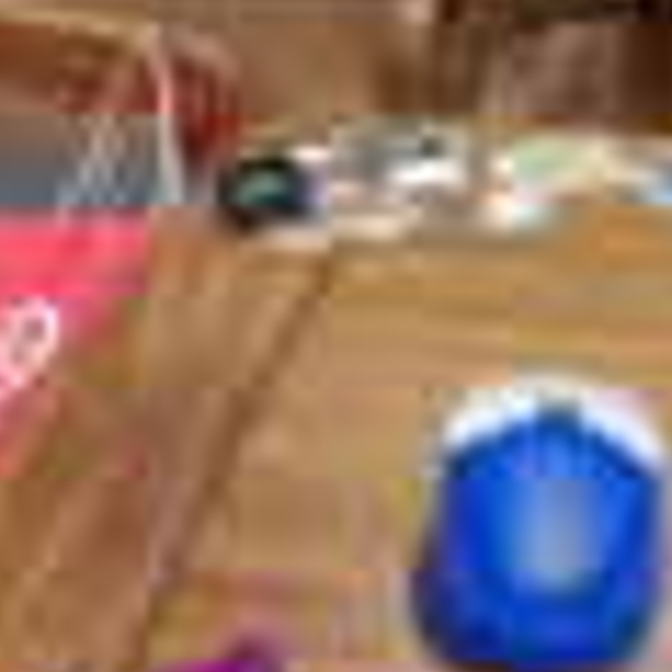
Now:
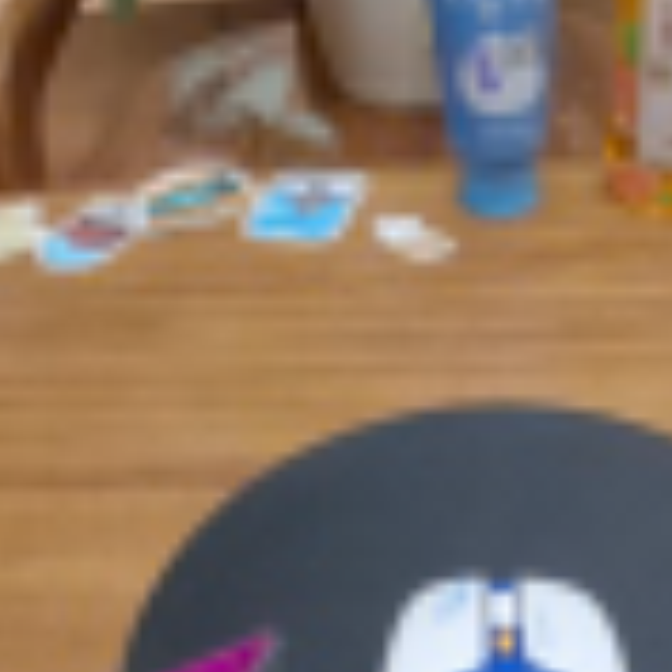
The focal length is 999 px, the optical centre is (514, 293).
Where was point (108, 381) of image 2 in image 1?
out of view
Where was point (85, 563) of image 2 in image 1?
out of view
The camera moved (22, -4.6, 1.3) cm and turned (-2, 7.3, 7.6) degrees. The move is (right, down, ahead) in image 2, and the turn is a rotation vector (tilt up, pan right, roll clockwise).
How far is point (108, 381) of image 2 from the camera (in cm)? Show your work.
Match in image 1: out of view, so can't triangulate
Depth ≈ 36.7 cm
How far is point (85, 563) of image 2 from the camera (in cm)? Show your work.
Match in image 1: out of view, so can't triangulate
Depth ≈ 29.3 cm
